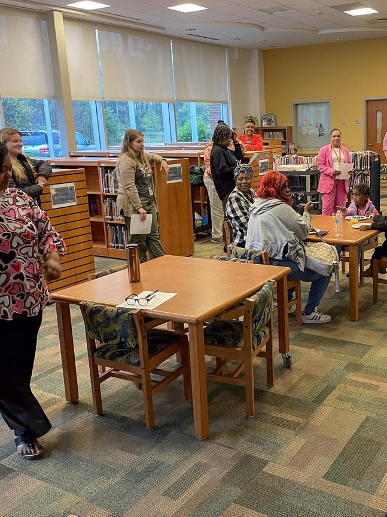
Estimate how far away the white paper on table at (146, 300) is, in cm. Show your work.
Edges: (116, 307), (176, 294)
Real size ~ 31.0 cm
Size in the image = sqrt((176 - 116)**2 + (307 - 294)**2) = 61 px
Focal length ~ 530 px
Depth = focal length * real size / size in the image = 530 * 31.0 / 61 = 269.3 cm
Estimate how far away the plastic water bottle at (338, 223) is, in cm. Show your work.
Edges: (338, 210), (339, 236)
Real size ~ 21.5 cm
Size in the image = sqrt((339 - 338)**2 + (236 - 210)**2) = 26 px
Depth = focal length * real size / size in the image = 530 * 21.5 / 26 = 438.3 cm
